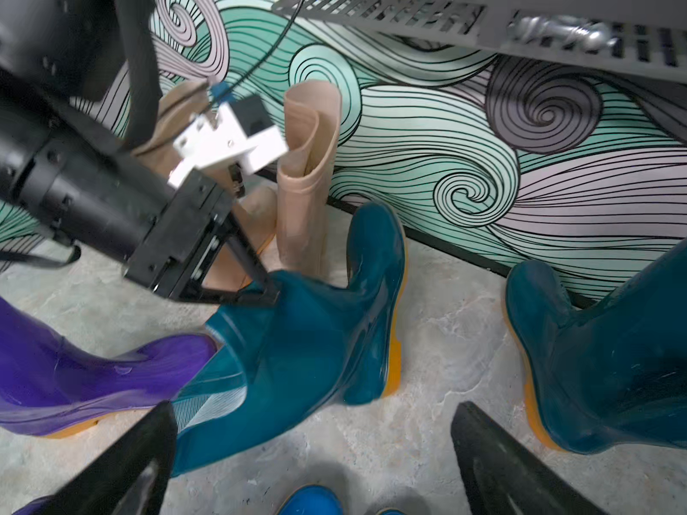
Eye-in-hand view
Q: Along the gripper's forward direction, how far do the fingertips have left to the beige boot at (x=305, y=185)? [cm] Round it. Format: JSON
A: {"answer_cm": 24}
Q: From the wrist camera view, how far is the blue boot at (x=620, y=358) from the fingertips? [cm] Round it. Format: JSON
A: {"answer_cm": 32}
